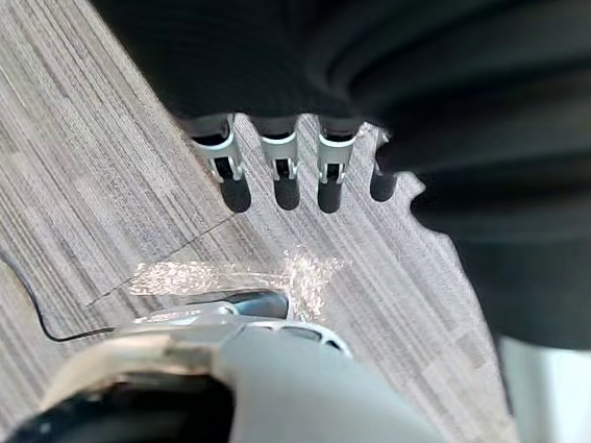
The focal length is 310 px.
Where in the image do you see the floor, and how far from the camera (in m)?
(75,129), 0.600 m

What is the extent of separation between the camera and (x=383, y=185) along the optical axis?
175 mm

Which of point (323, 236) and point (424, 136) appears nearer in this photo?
point (424, 136)

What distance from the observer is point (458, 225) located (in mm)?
64

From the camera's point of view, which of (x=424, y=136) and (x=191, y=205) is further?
(x=191, y=205)

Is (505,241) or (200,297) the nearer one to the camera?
(505,241)

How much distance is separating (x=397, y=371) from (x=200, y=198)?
0.48 metres

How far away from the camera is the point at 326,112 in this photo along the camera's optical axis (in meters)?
0.09

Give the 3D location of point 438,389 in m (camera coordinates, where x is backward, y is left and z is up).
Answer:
(-0.555, -0.262, -0.308)

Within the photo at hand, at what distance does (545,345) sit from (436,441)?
8.6 centimetres

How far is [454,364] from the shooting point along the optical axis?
21.86 inches

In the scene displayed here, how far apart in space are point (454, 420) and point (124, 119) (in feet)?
2.68

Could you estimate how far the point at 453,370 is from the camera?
1.820 feet

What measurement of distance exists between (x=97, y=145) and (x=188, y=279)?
0.966 ft

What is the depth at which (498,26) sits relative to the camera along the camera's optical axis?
0.05 metres

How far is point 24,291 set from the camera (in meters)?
0.56

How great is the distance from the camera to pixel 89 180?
589 millimetres

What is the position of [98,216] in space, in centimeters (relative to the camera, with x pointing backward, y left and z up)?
(-58.3, 34.9, 0.8)
